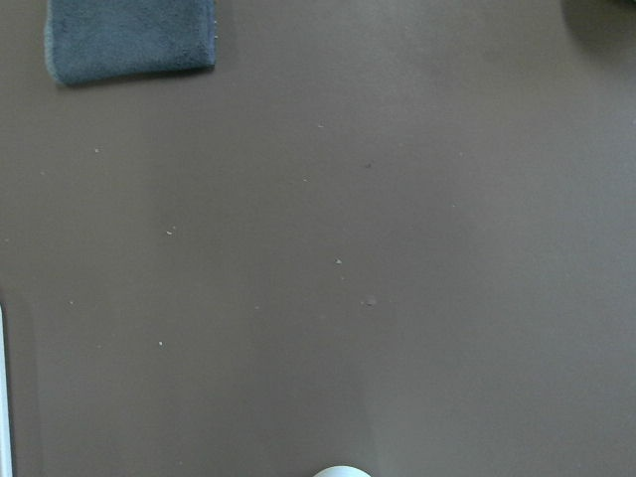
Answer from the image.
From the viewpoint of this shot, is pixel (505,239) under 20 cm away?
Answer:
No
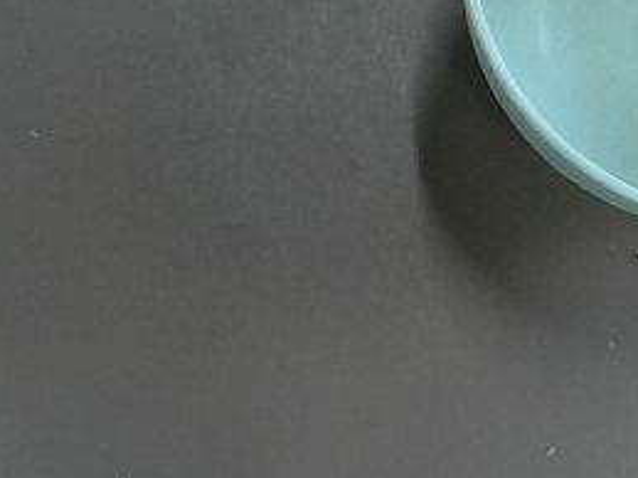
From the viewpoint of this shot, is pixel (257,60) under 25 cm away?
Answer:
No
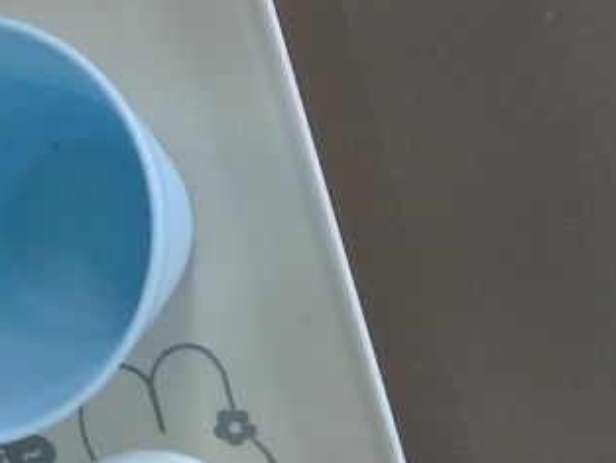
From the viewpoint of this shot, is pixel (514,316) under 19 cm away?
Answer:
No
